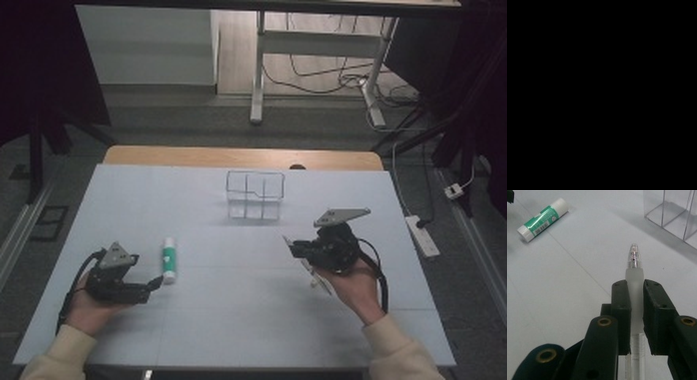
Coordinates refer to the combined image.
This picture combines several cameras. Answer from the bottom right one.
distance camera the green-and-white glue stick at pixel x=543, y=219
I need it in cm.
28.9 centimetres

Estimate the physical length of the green-and-white glue stick at pixel x=543, y=219 from the picture. I need it in cm.
9.7 centimetres

